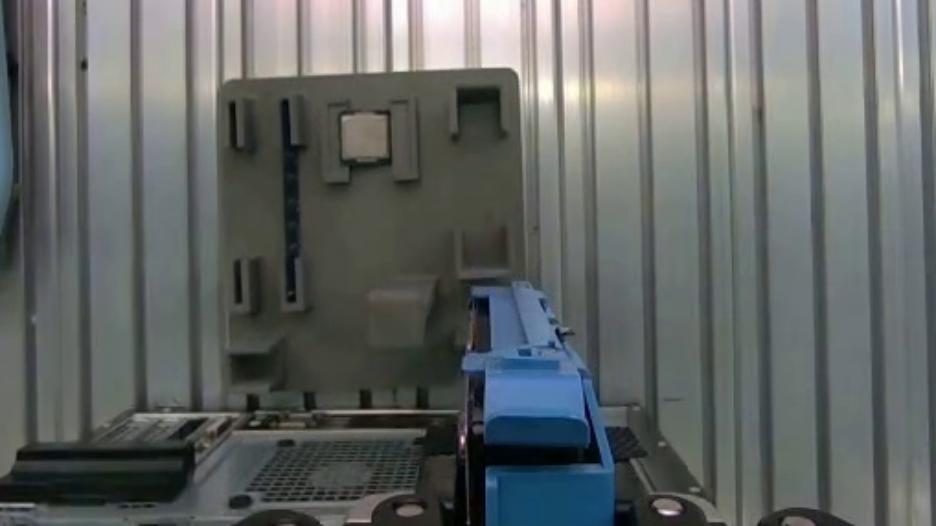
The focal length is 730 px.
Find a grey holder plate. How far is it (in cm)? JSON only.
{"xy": [372, 228], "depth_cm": 50.5}
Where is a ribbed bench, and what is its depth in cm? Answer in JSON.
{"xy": [813, 188], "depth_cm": 51.4}
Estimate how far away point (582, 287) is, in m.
0.51
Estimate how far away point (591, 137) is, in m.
0.52
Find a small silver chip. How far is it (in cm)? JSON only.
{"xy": [365, 137], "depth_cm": 49.8}
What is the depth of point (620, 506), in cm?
12.3
